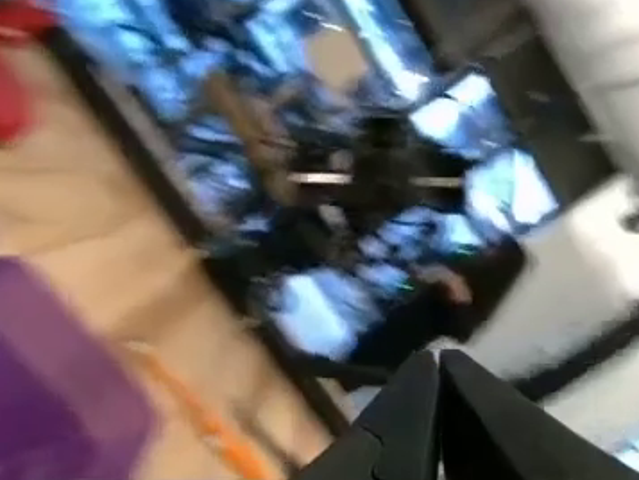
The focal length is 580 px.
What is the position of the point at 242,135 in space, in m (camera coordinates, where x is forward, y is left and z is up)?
(2.127, 0.264, 0.367)

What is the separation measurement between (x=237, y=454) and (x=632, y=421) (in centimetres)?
398.8

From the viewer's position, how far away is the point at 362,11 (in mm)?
4080

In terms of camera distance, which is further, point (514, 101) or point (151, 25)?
point (514, 101)

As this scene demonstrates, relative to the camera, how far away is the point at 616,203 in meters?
4.19

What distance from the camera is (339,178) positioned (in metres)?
0.60

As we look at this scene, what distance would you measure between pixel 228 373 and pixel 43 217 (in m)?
0.23

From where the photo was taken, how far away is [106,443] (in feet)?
1.22

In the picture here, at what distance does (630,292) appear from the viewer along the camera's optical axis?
4.14 meters

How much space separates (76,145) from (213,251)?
7.86 inches

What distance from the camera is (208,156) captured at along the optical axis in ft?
7.46

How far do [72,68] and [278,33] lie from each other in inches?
129.05

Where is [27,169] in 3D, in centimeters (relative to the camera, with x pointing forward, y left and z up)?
(52.3, 24.3, 5.8)

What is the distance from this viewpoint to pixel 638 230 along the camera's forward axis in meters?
4.12

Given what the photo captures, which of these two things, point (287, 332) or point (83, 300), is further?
point (287, 332)

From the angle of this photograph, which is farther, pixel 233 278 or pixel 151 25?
pixel 151 25

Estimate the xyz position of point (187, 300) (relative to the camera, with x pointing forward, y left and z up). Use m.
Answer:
(0.646, 0.141, -0.066)

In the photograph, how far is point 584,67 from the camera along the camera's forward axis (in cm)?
398.3

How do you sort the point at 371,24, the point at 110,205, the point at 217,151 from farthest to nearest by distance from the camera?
the point at 371,24 → the point at 217,151 → the point at 110,205

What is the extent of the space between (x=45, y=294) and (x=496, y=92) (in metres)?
4.23

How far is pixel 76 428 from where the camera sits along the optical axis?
1.195 ft

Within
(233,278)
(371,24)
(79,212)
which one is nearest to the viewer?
(79,212)

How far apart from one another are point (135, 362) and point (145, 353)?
0.03 m
